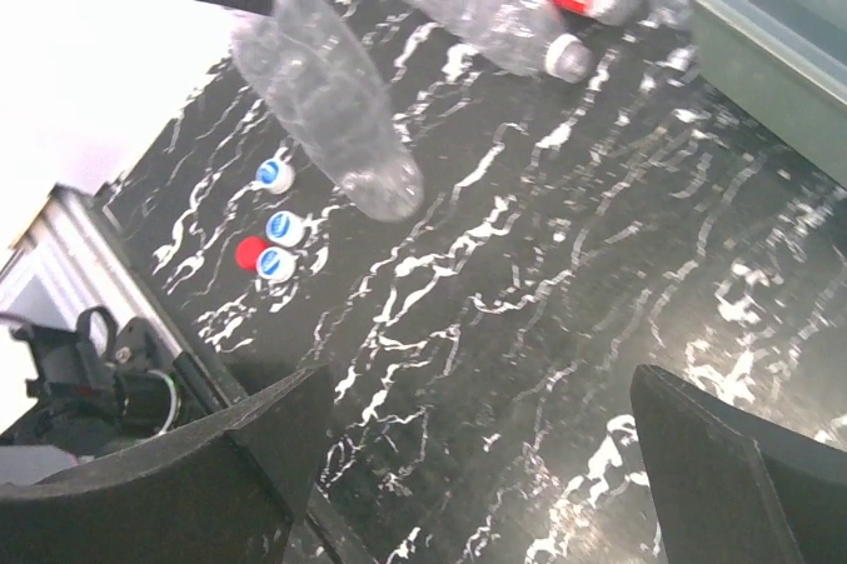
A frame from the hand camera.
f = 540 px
- In the camera's view, which way, right or left, should the red cap at (x=253, y=246) be pushed to move it away from the gripper?
- left
- If you kept only the pixel columns with index below width / 2, would the red cap at (x=253, y=246) still be visible?
- yes
- If a point cloud filter discards everything beyond a cutoff distance, which of the plain bottle at (x=300, y=56) or the red cap at (x=253, y=246) could survive while the other is cut?
- the plain bottle
- Using a camera frame where z increases straight out from the lens, is the z value of the red cap at (x=253, y=246) smaller than that of the plain bottle at (x=300, y=56)?
- no
